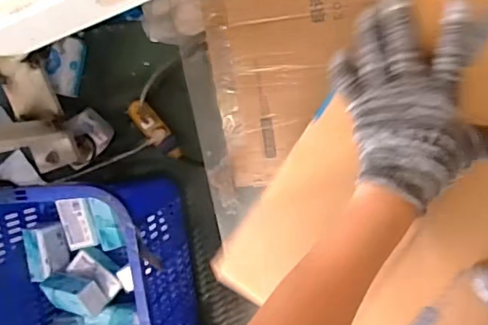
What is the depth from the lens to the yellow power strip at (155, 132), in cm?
120.8
